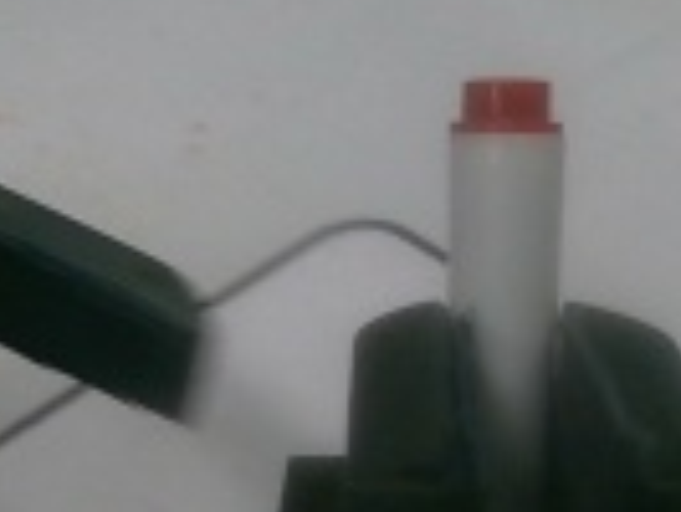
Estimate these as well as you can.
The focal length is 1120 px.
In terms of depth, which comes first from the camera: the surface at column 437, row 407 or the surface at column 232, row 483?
The surface at column 437, row 407

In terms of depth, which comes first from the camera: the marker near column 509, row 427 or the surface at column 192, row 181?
The marker near column 509, row 427

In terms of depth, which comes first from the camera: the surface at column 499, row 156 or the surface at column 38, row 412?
The surface at column 499, row 156

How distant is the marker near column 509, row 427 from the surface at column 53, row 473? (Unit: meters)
0.184 metres

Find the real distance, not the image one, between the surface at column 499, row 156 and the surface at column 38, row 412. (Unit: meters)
0.206 metres

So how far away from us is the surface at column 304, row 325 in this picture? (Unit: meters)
0.282 metres

